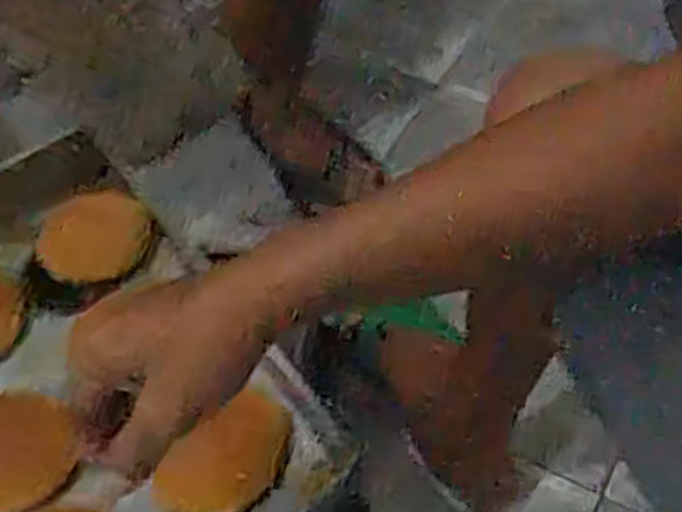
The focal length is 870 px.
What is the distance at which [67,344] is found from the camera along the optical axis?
31.52 inches

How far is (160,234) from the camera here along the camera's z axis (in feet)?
2.67

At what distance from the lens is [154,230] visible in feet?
2.66

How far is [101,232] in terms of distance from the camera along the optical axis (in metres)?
0.81

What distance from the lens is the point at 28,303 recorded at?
81.2 cm

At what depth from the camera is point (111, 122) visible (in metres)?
0.84

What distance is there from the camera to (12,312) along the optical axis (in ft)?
2.67
